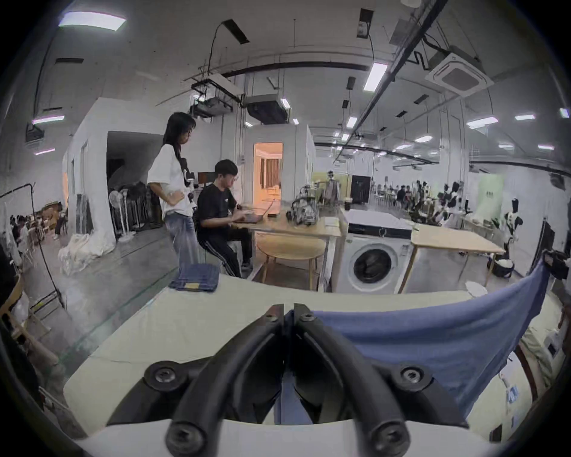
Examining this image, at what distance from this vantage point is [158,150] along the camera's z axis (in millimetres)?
3738

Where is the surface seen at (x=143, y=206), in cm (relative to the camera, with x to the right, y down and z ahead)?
(-374.5, -59.3, 349.9)

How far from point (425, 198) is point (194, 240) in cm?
705.7

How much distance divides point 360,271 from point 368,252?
198mm

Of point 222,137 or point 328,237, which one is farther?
point 222,137

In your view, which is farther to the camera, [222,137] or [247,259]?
[222,137]

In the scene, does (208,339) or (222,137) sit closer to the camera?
(208,339)

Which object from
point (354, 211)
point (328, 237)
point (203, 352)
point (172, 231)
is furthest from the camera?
point (354, 211)

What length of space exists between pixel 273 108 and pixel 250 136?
179.5 cm

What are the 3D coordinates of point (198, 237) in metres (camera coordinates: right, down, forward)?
(-0.849, 0.092, 1.541)

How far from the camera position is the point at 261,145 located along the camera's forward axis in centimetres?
614.1

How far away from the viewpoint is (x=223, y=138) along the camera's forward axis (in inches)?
210.32

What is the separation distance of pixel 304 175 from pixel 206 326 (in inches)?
236.09

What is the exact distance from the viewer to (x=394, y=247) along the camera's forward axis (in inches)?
49.02

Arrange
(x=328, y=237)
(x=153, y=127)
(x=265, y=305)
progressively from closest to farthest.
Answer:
(x=265, y=305), (x=328, y=237), (x=153, y=127)

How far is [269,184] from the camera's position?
6.928 m

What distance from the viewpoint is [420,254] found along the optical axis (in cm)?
289.1

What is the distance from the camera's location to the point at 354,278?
1423 millimetres

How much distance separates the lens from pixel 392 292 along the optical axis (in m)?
1.359

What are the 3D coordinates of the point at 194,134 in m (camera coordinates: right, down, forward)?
(-2.899, -3.020, 4.469)

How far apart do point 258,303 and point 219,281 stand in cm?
29.0

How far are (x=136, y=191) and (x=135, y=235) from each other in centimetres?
113.1

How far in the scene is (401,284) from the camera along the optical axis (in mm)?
1398
